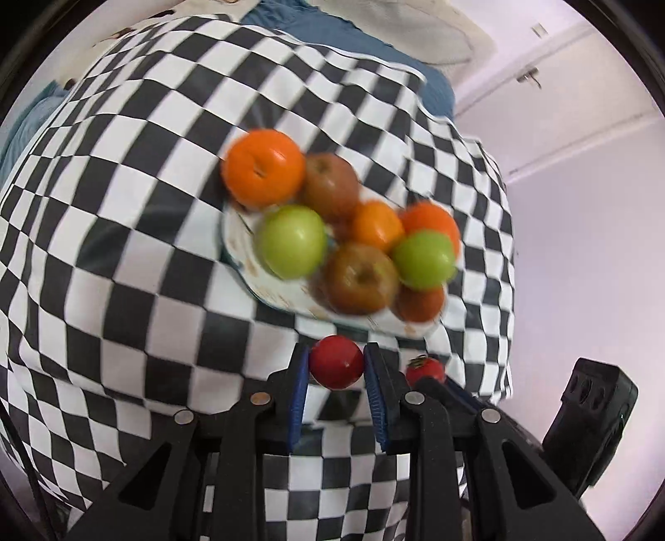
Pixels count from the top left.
What is the distance between the camera and pixel 381,293 (meters)? Digits only. 0.198
What depth does the camera see pixel 477,241 at (meters)? Digits only. 0.336
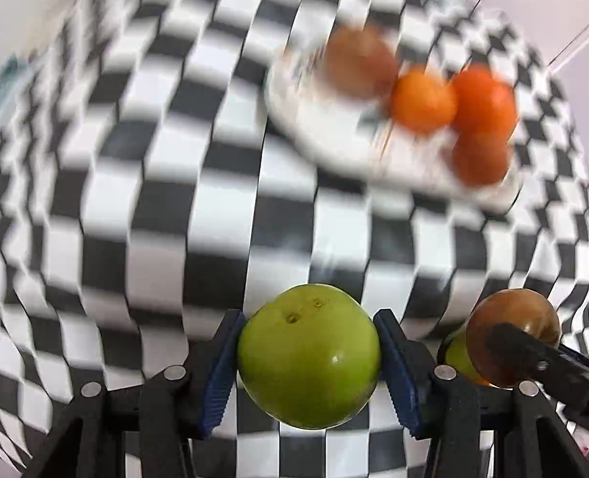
What is the distance between the camera and pixel 280,172 (meters)? Digits only. 0.217
What depth does the camera see pixel 213,54 at (meters)? Digits only. 0.213
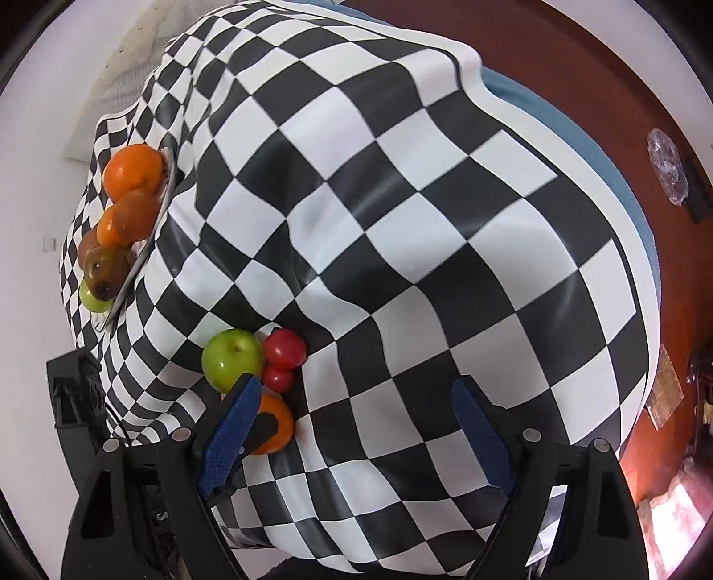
What is the distance between the camera and pixel 127,252 (meters)? Digits only. 0.265
What depth does the camera see pixel 330,134 at (meters)? Digits only. 0.132
